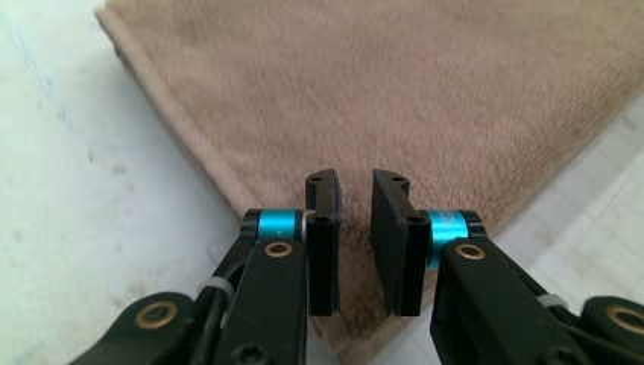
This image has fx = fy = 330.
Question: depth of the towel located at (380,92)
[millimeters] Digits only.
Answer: 144

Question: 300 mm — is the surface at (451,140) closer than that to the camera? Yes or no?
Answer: yes

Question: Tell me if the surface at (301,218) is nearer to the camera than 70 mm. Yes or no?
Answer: no

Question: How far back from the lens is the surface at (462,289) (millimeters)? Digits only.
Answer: 61

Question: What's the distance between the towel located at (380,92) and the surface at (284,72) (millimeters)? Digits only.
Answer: 43

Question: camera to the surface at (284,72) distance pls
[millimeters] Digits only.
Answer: 146

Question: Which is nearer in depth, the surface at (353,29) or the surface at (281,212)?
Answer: surface at (281,212)

